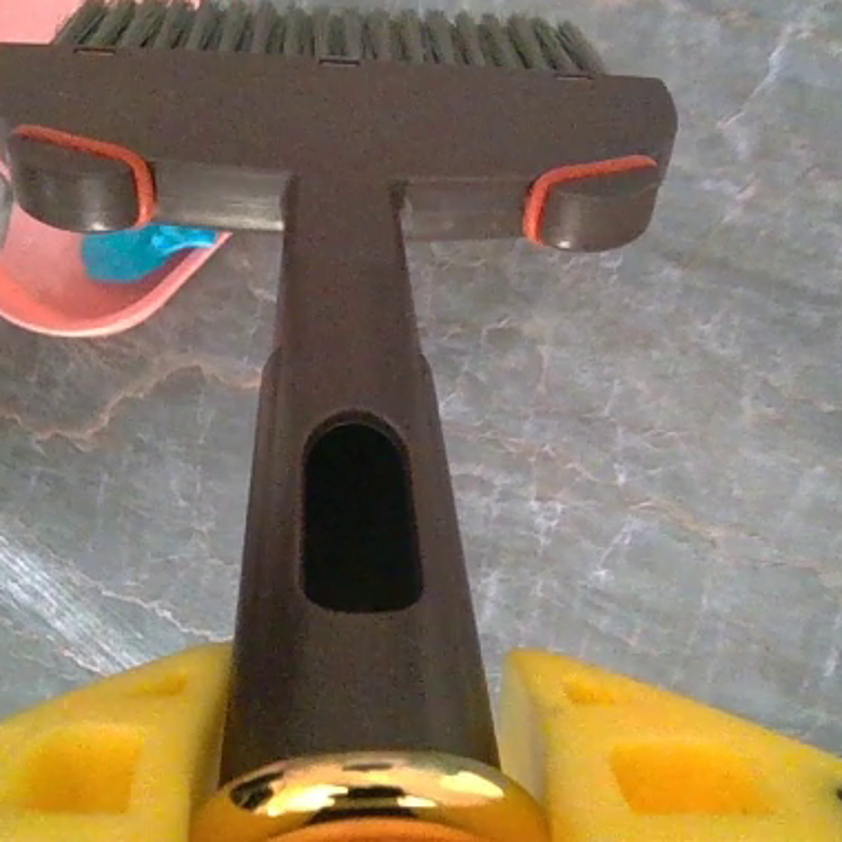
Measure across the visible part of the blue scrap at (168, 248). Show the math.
True size ≈ 4.7 cm
Edges: (82, 263), (216, 240)
Size in the image = sqrt((216 - 82)^2 + (263 - 240)^2) = 136 px
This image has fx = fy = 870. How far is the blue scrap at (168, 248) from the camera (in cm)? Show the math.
Distance = focal length * true size / size in the image = 870 * 4.7 / 136 = 30.1 cm
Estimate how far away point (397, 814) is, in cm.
6.4
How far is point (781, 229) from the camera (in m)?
0.292
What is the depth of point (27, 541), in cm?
28.8
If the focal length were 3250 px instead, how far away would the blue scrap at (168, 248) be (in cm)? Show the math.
Distance = focal length * true size / size in the image = 3250 * 4.7 / 136 = 112.3 cm
